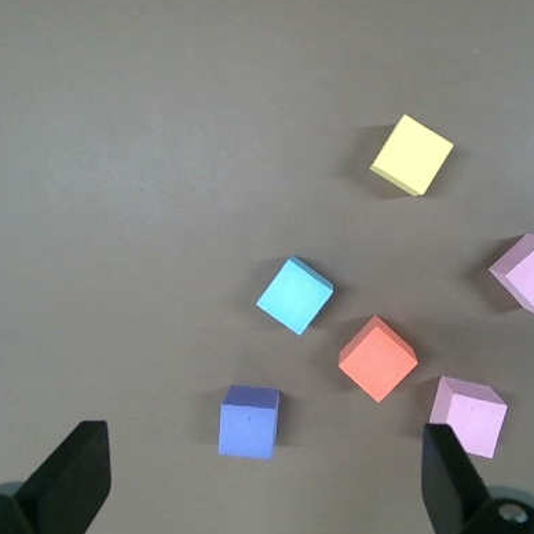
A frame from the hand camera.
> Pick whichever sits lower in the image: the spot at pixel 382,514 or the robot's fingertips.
the spot at pixel 382,514
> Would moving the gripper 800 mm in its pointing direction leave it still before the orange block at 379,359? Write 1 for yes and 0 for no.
0
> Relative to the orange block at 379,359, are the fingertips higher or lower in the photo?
lower
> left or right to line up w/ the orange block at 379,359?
right
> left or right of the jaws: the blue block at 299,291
right
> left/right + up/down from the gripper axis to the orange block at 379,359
right 96 mm and down 89 mm
